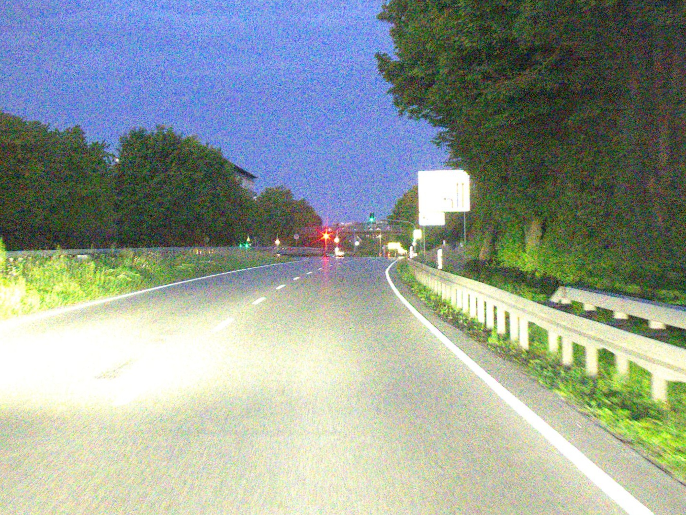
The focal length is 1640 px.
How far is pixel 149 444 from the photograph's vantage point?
11939 millimetres

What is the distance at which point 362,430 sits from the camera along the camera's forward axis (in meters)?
12.8

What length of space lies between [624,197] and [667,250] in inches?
222

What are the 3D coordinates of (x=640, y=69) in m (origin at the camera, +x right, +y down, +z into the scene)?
(4.61, -2.89, 25.49)

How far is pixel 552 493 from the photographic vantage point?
32.1ft

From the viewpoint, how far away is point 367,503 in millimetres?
9309

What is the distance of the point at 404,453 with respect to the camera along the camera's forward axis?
37.4ft

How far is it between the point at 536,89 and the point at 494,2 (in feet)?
9.08

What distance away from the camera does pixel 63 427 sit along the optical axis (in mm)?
12892

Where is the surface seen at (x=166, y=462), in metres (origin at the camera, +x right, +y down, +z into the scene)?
(-1.17, 1.35, 10.89)

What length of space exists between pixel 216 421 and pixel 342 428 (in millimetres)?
1093

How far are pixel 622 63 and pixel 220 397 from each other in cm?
1242

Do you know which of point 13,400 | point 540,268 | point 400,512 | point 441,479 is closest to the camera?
point 400,512

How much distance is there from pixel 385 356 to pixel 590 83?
33.3 ft

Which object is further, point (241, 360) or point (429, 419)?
point (241, 360)

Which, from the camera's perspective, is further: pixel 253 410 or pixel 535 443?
pixel 253 410

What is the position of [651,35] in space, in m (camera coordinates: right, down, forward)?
(4.72, -3.37, 25.16)

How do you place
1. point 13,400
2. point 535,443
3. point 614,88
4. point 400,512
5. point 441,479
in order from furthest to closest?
point 614,88 > point 13,400 > point 535,443 > point 441,479 > point 400,512

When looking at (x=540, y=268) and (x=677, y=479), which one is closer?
(x=677, y=479)

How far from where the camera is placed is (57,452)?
11.4m

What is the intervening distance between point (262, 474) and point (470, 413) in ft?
13.3

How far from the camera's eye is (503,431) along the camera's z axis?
1280 cm

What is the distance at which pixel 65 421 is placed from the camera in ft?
43.6
